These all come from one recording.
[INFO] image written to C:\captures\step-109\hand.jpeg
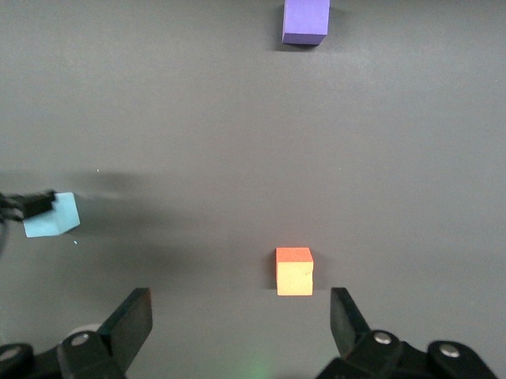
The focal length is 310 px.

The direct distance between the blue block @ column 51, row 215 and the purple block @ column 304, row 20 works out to 50.7 cm.
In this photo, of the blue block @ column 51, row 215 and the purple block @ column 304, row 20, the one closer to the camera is the purple block.
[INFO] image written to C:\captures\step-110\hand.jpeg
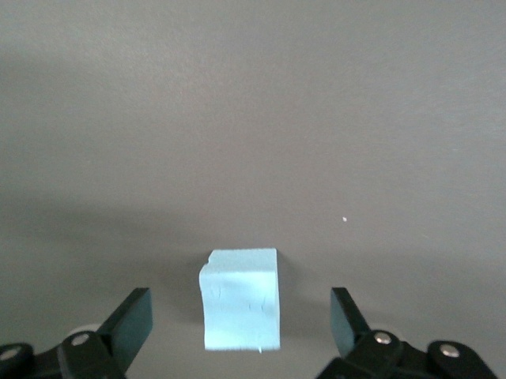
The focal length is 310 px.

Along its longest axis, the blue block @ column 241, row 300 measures 8.3 cm.
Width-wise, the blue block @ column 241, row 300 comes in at 5.8 cm.
